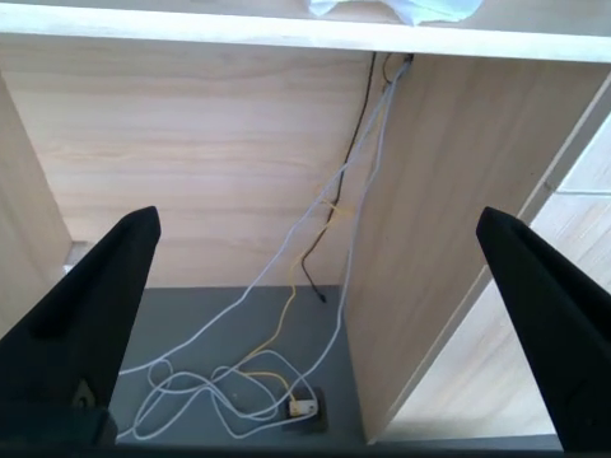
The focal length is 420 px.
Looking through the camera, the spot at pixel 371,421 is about 98 cm away.
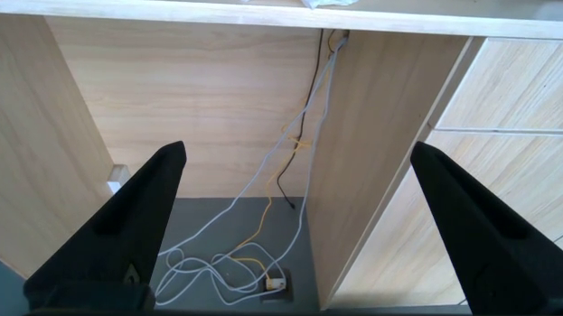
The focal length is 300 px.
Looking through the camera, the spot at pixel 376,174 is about 58 cm away.
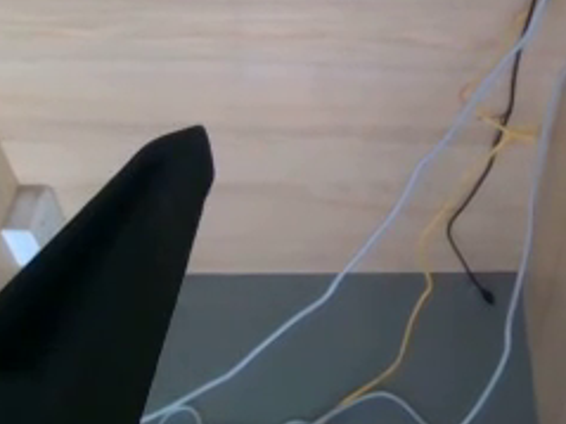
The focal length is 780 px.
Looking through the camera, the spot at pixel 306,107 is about 104 cm away.
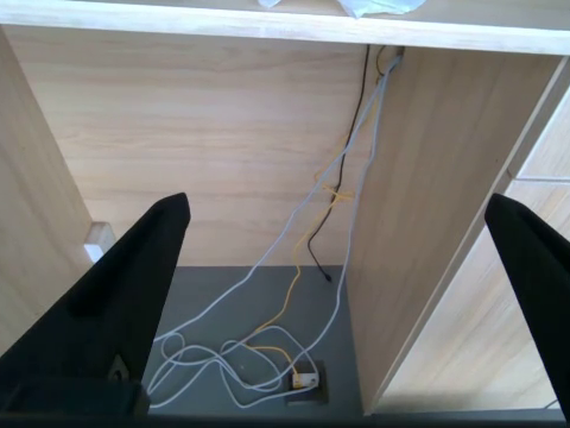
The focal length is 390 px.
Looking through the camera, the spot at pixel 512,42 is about 28 cm away.
